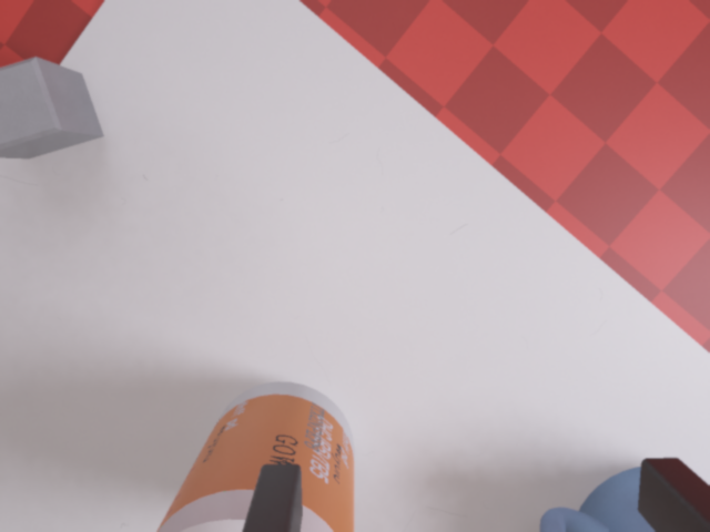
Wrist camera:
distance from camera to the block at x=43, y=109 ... 20.3 centimetres
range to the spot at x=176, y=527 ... 16.1 centimetres
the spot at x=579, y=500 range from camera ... 26.8 centimetres
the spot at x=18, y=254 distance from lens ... 24.9 centimetres
